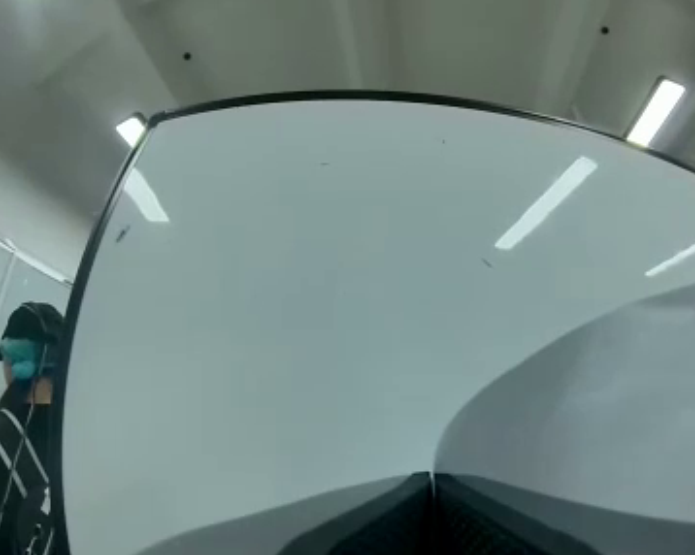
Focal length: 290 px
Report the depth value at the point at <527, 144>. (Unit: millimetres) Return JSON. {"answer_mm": 332}
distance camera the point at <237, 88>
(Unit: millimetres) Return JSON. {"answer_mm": 2500}
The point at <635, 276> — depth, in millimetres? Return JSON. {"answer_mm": 226}
